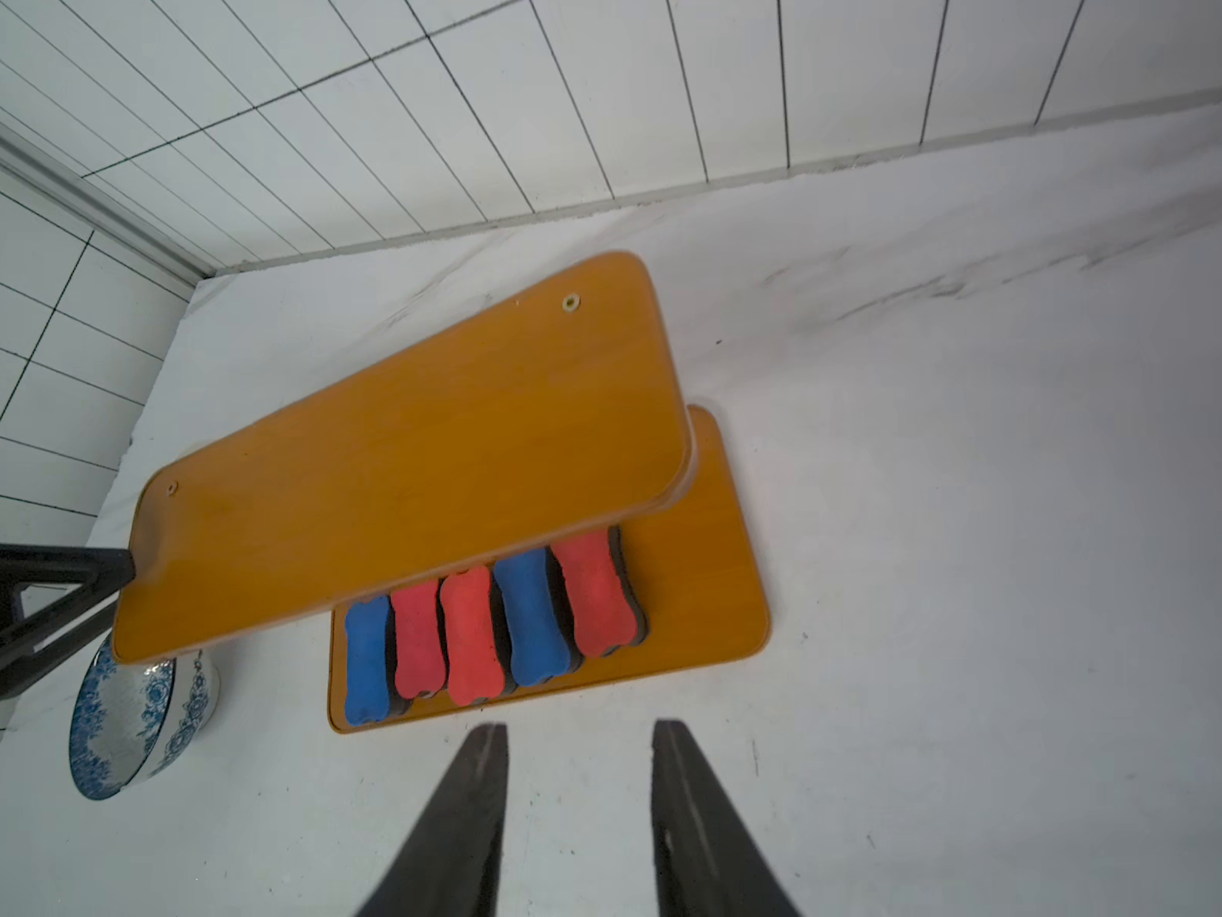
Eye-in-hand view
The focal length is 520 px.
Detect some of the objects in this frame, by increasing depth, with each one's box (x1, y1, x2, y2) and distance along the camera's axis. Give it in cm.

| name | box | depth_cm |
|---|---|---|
| red sponge | [551, 526, 648, 657] | 27.0 |
| blue sponge | [494, 548, 581, 686] | 28.6 |
| red sponge | [440, 565, 514, 706] | 29.7 |
| red sponge | [391, 580, 446, 699] | 31.2 |
| blue sponge | [345, 595, 410, 726] | 31.9 |
| blue and white bowl | [69, 635, 219, 800] | 40.9 |

